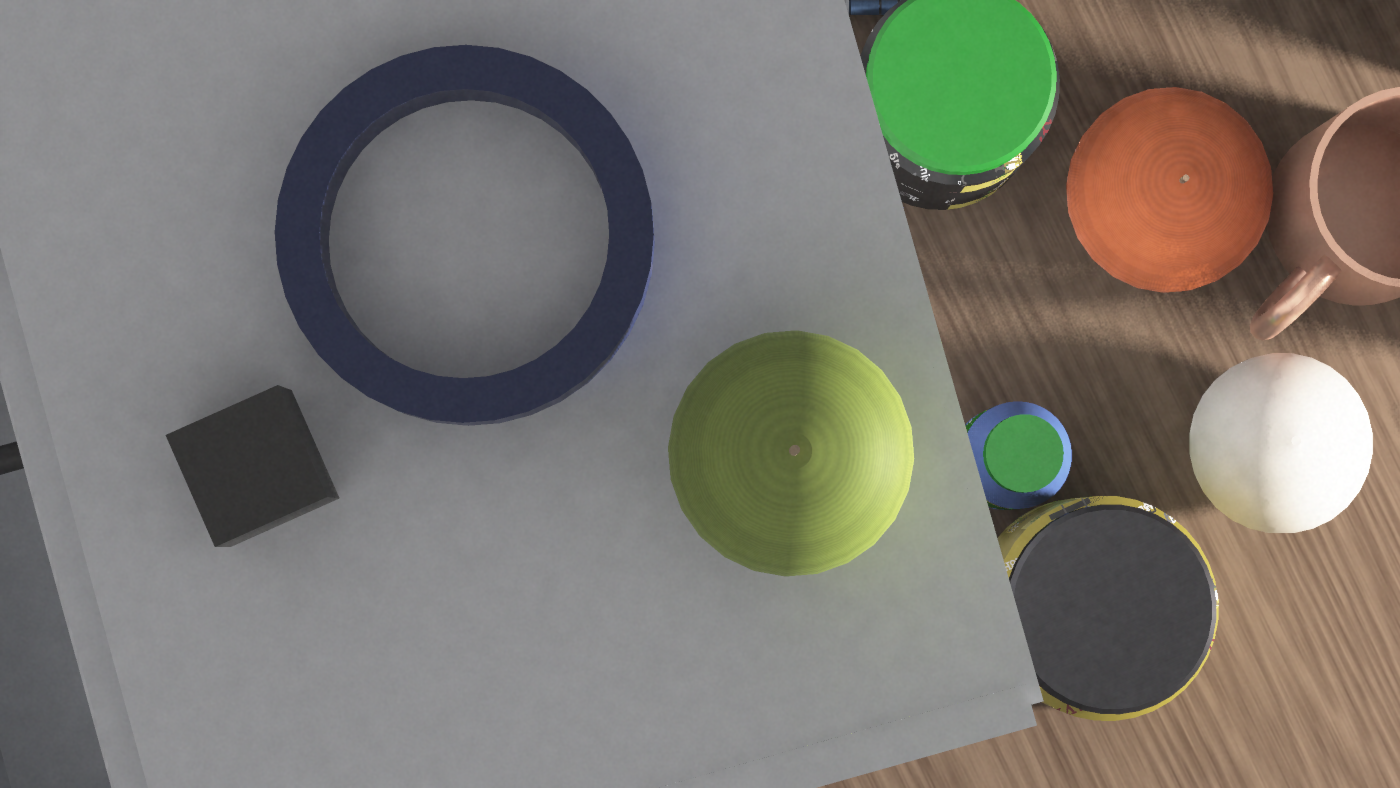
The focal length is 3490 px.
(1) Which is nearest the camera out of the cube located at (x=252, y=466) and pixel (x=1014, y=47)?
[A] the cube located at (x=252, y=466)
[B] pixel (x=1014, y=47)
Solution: [A] the cube located at (x=252, y=466)
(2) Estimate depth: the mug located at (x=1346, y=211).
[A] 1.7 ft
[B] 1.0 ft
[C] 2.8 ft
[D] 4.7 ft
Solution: [D] 4.7 ft
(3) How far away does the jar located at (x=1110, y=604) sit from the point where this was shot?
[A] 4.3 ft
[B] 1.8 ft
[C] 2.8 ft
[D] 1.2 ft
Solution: [A] 4.3 ft
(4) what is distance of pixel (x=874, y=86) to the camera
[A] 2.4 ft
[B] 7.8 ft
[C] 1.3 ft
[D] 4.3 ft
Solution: [D] 4.3 ft
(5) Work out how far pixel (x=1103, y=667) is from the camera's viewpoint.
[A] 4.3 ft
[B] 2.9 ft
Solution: [A] 4.3 ft
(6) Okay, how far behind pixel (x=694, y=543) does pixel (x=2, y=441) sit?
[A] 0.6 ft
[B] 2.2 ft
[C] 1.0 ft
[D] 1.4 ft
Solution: [A] 0.6 ft
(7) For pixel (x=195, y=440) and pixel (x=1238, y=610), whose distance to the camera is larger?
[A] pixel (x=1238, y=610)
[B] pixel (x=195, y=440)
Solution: [A] pixel (x=1238, y=610)
